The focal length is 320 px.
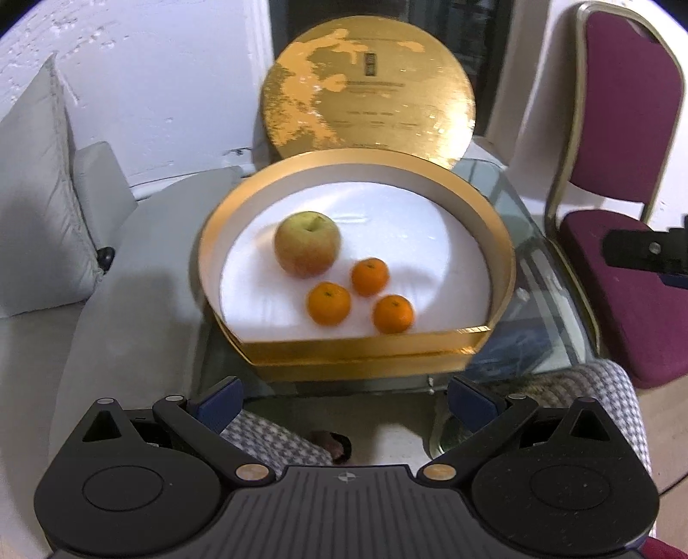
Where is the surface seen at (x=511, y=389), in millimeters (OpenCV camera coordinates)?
(191, 107, 333)

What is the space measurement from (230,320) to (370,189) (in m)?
0.28

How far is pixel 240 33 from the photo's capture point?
35.2 centimetres

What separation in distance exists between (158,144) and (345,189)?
39.3cm

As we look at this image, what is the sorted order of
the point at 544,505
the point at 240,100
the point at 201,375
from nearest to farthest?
the point at 544,505
the point at 201,375
the point at 240,100

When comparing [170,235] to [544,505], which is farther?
[170,235]

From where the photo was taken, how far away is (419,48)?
1.360 feet

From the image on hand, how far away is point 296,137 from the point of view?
1.532 ft

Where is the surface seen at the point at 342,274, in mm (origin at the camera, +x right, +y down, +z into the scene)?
(-7, -28, 383)

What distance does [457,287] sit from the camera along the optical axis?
371 mm

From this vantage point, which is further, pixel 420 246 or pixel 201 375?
pixel 420 246

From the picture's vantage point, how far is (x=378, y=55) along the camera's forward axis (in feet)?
1.38

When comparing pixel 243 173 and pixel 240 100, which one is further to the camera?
pixel 243 173

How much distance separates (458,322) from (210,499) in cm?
33.1

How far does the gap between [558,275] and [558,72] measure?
1.281ft

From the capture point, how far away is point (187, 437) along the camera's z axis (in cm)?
6.9

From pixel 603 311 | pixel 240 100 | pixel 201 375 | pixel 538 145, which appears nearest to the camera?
pixel 201 375

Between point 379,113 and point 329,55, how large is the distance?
140 mm

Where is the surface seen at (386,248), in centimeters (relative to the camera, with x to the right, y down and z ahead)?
(4.8, -6.4, 40.8)

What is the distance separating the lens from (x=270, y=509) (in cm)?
4.7

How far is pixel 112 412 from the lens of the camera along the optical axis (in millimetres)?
72

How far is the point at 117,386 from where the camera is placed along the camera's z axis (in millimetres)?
306

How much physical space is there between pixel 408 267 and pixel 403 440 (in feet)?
1.43
